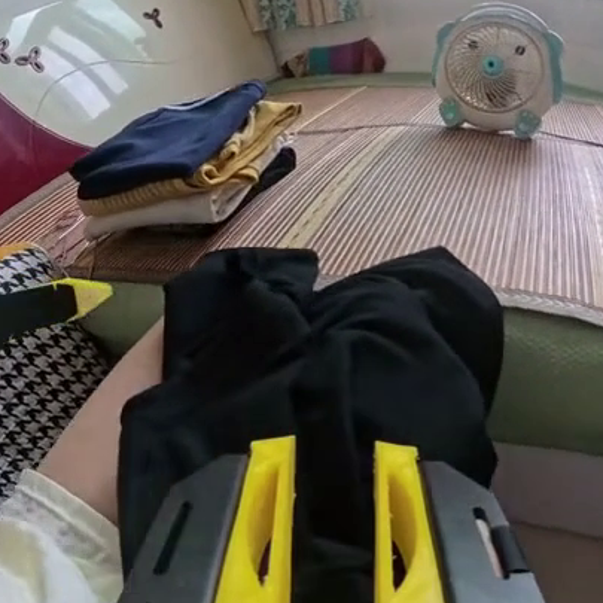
Estimate depth: pixel [270, 224].
~76.0 centimetres
Guess how far pixel [593, 125] is from the lens.
~111.3 centimetres
How much greater is the camera distance to pixel [247, 174] than to pixel [483, 362]?
~28.5 centimetres
From the viewpoint of this shot, is pixel [535, 533] under 100 centimetres away? Reply YES or NO.
YES
Which would the camera see as farther away: pixel [408, 252] or pixel [550, 118]?
Pixel [550, 118]
how far away is pixel [247, 174] from pixel [550, 118]
~103.4 centimetres
